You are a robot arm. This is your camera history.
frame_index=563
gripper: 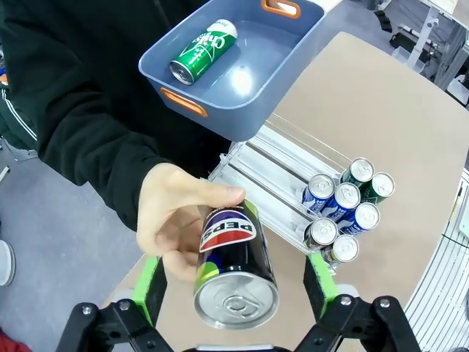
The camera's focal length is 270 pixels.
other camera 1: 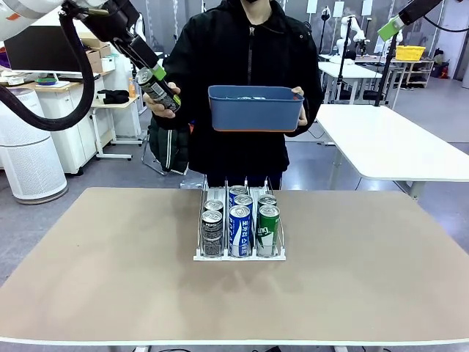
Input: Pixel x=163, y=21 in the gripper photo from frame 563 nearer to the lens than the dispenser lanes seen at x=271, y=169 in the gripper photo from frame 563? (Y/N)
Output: Y
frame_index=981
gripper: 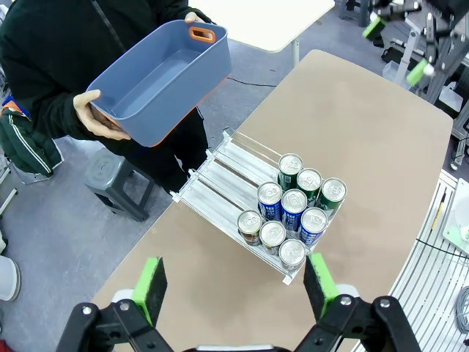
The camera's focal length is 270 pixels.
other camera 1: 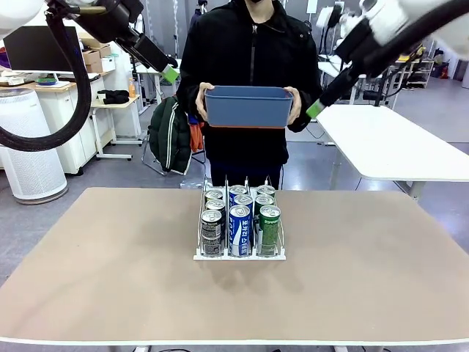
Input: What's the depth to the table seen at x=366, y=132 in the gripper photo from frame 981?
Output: 27.9 in
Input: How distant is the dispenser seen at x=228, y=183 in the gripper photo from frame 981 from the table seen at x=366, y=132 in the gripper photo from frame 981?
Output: 17.1 in
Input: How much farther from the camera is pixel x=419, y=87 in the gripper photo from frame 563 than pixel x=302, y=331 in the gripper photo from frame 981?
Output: 7.4 in
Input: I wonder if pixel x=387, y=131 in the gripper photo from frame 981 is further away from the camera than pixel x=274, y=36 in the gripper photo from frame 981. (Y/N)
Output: N
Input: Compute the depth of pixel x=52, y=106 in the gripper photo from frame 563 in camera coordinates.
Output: 13.0 in
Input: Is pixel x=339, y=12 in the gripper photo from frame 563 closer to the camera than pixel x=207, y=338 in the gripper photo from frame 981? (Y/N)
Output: N
